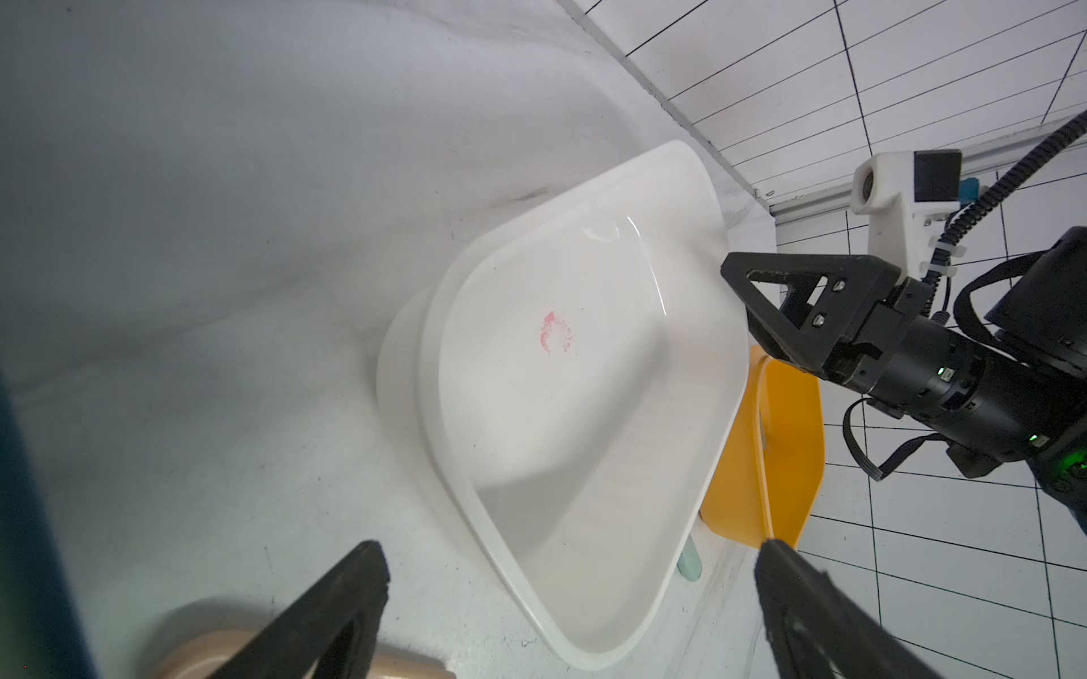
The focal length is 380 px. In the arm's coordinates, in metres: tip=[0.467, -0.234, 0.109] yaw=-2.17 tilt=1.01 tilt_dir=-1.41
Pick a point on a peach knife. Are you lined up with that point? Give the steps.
Peach knife: at (193, 652)
Where the gripper would land if lowered vertically: (400, 502)
Error right in the image ≈ -0.057 m
Error up in the image ≈ -0.027 m
Image right, in the arm's axes = (cos(yaw), sin(yaw)) = (cos(-2.17), sin(-2.17)) = (-0.564, -0.826)
Image up, in the arm's axes = (-sin(yaw), cos(yaw)) = (0.826, -0.564)
Move = error right * image right + error up * image up = -0.057 * (-0.564, -0.826) + (-0.027) * (0.826, -0.564) = (0.010, 0.062) m
Target = tip + move = (0.467, -0.234) + (0.010, 0.062) = (0.477, -0.172) m
Distance to move = sqrt(0.010^2 + 0.062^2) = 0.063 m
Lined up (within 0.02 m)? 0.063 >= 0.02, so no
